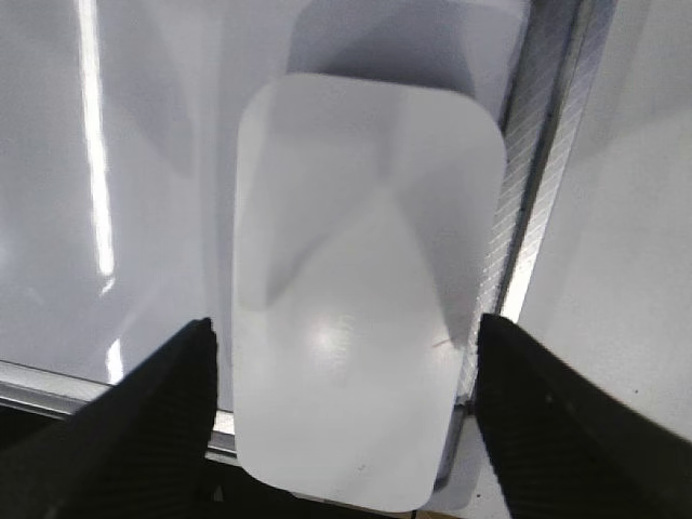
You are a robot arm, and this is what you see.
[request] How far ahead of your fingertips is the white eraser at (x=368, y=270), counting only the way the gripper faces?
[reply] 15 millimeters
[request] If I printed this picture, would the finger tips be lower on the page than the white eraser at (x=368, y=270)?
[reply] yes
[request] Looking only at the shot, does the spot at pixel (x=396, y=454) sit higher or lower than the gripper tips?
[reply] lower
